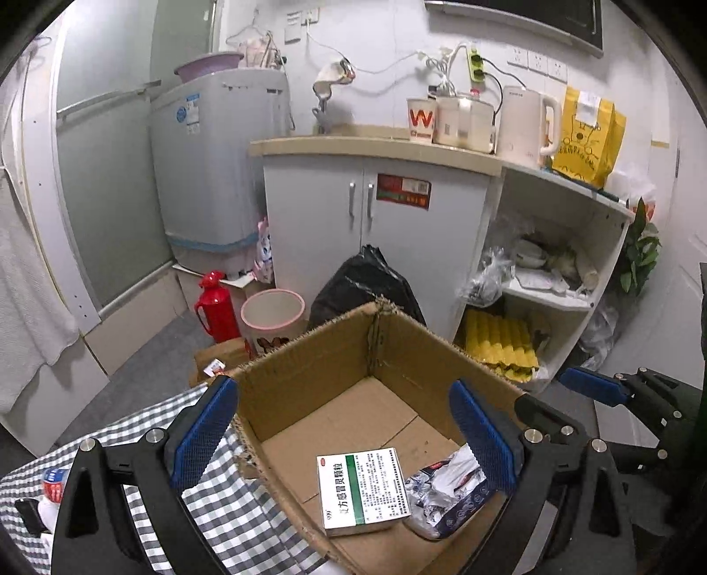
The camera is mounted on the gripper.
The camera is separated from the point at 305,152 by 69.9 centimeters.
The white cabinet located at 375,212 sits 74.1 centimeters from the camera.
In this image, the depth of the red thermos located at 216,305 is roughly 90.7 centimeters.
Between the open cardboard box located at 309,376 and the pink bin located at 272,316, the object deeper in the scene is the pink bin.
From the camera's viewpoint, the closer of the washing machine located at 216,163 and the grey checked cloth located at 221,500 is the grey checked cloth.
Of the point at 360,383 and the black rubbish bag located at 366,282, nearest the camera position is the point at 360,383.
